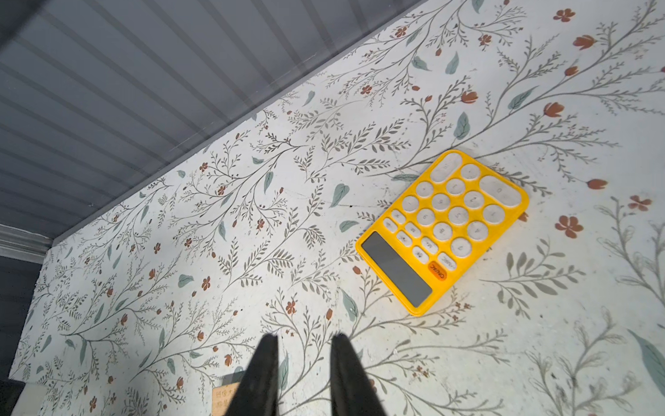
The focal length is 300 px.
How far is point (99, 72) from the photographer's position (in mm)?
402

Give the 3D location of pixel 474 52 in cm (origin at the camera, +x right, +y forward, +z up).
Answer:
(16.2, 34.9, 17.0)

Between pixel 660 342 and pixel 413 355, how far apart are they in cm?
15.7

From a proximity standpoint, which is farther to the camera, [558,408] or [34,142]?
[34,142]

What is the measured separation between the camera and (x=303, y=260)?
0.356 meters

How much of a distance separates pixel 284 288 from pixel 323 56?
0.345 meters

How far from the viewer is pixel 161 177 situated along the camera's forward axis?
54.8 centimetres

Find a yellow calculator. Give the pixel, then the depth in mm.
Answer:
[443, 232], 285 mm

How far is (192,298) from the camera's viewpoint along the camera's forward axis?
0.410 meters

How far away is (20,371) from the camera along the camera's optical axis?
53.5 centimetres

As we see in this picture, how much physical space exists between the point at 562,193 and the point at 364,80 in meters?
0.254

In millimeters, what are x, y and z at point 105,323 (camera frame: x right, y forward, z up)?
(-370, 473, -174)

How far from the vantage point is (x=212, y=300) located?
1.295 ft

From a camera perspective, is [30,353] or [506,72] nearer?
[506,72]

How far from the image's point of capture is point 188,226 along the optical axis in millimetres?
465

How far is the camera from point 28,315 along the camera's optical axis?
588 millimetres

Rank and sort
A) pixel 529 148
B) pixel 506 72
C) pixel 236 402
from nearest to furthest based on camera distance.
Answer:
pixel 236 402, pixel 529 148, pixel 506 72

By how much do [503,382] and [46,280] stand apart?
32.64 inches
